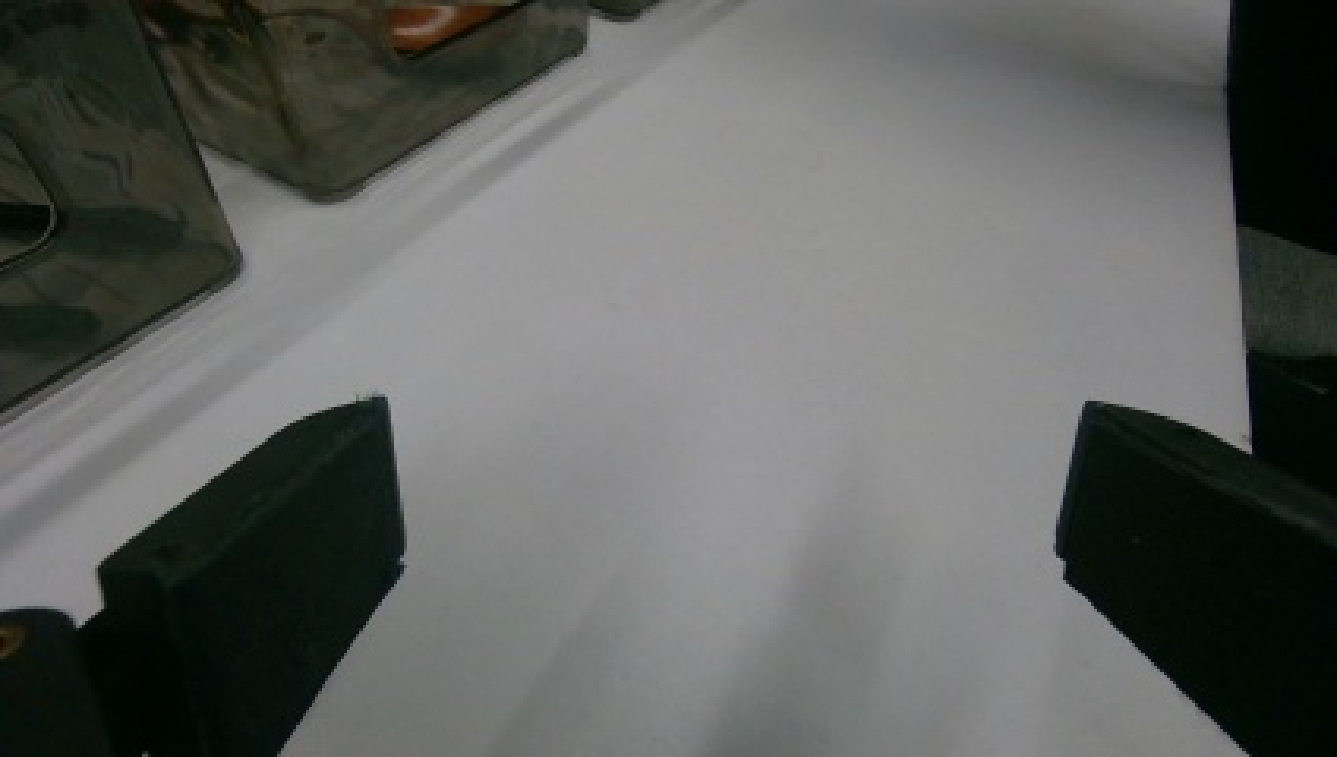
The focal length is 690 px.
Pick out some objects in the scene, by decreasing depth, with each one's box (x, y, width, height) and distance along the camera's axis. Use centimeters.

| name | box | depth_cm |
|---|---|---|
| transparent gray plastic bin | [136, 0, 451, 199] | 19.4 |
| transparent gray plastic bin | [0, 0, 240, 416] | 15.5 |

